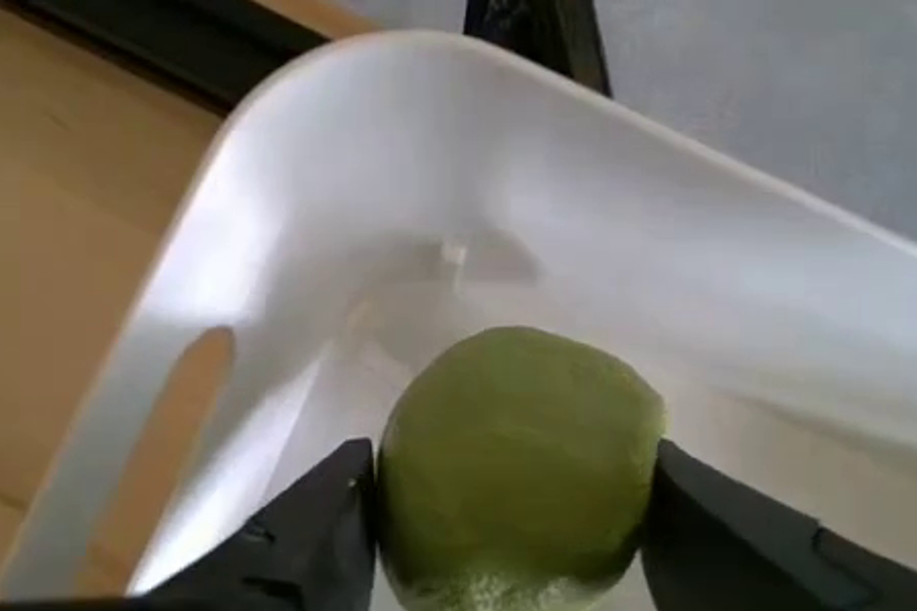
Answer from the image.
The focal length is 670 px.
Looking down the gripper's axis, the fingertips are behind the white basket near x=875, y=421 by 2.0 cm.
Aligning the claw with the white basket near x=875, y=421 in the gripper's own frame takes 7.3 cm right and 0.1 cm up.
